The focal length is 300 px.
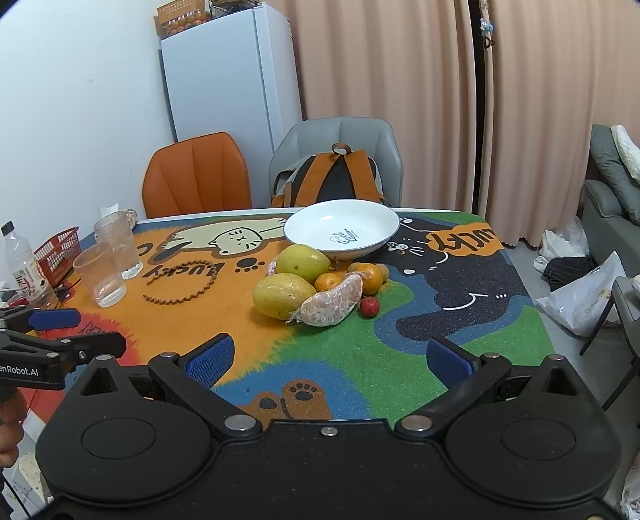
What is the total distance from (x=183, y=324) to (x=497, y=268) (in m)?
0.504

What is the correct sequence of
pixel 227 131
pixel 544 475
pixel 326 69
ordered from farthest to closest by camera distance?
pixel 326 69 > pixel 227 131 > pixel 544 475

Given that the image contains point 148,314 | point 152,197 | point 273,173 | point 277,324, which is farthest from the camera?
point 152,197

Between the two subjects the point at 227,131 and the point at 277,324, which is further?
the point at 227,131

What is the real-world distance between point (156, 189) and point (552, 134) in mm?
2147

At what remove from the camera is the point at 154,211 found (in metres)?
1.152

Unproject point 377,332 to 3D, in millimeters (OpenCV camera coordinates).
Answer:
(70, 90, 358)

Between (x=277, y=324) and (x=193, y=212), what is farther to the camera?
(x=193, y=212)

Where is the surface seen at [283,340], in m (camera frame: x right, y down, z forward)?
(-0.046, 0.100, 0.366)

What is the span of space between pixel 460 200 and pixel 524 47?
1.057 meters

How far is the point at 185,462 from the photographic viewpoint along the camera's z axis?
0.135ft

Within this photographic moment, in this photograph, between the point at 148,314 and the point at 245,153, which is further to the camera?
the point at 245,153

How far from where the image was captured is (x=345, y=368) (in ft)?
1.046

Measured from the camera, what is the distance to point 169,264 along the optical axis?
561 millimetres

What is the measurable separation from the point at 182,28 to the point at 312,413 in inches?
60.48

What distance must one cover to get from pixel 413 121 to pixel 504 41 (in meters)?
0.758

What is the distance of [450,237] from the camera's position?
0.527 meters

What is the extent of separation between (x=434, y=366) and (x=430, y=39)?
1709mm

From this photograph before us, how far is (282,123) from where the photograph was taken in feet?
3.889

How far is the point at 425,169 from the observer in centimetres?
160.3

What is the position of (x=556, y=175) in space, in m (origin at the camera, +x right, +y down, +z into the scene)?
(1.484, -0.540, 1.401)

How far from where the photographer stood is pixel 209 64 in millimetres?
1051

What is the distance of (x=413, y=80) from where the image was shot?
1344mm
